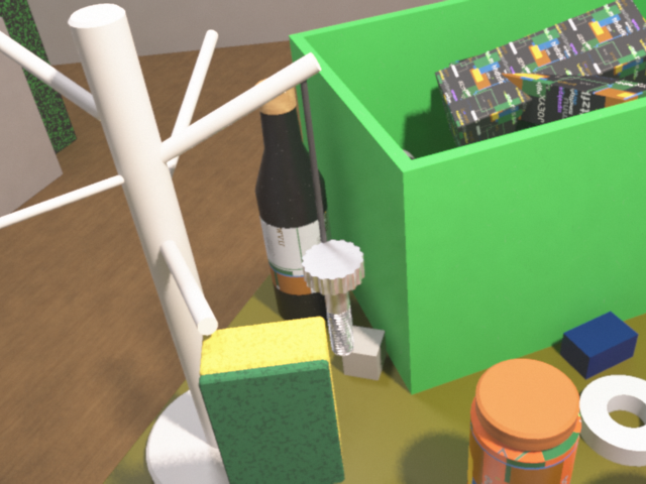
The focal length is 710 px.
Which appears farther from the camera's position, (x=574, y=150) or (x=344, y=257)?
(x=574, y=150)

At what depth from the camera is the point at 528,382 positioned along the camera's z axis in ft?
1.370

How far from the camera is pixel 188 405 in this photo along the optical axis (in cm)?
58.8

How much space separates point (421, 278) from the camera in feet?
1.692

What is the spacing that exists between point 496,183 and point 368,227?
0.122 metres

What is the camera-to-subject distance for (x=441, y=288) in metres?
0.529

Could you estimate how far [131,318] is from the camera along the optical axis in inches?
82.14

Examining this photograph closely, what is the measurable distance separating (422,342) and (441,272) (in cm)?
6.8

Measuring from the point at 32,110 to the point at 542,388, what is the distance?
2.529m

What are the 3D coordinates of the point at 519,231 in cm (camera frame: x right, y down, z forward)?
(14.5, -0.8, 52.1)

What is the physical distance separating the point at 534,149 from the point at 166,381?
1563 millimetres

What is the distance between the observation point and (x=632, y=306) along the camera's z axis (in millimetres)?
622

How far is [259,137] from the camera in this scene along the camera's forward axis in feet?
9.362

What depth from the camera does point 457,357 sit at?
22.90 inches

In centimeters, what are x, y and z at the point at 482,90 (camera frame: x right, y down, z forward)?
(14.1, -13.4, 62.1)

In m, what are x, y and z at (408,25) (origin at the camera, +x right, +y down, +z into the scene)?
(0.081, -0.206, 0.675)

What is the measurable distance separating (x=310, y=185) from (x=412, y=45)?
0.203m

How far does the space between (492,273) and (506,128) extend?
0.161 m

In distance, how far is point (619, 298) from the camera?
0.609 m

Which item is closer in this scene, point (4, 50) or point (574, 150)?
point (4, 50)
